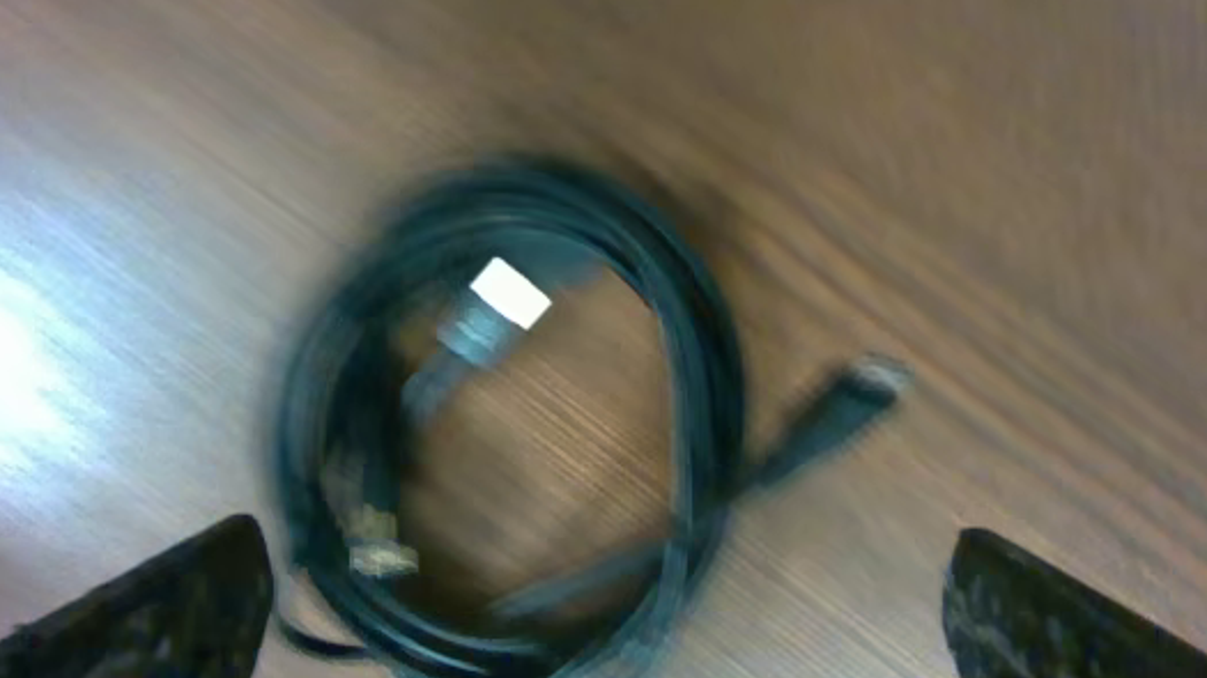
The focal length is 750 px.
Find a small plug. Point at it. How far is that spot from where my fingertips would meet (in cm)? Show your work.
Where the fingertips would meet: at (612, 561), depth: about 9.5 cm
Small plug: at (883, 373), depth: about 22.1 cm
Ahead = object depth - fingertip depth = 22.1 - 9.5 = 12.6 cm
Right of the fingertips: about 8.0 cm
Down from the fingertips: about -0.9 cm
Straight-line distance = sqrt(ahead^2 + right^2 + down^2) = sqrt(12.6^2 + 8.0^2 + (-0.9)^2) = 15.0 cm
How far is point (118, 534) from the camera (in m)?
0.24
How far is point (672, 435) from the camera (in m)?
0.23
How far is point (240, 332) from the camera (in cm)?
24.2
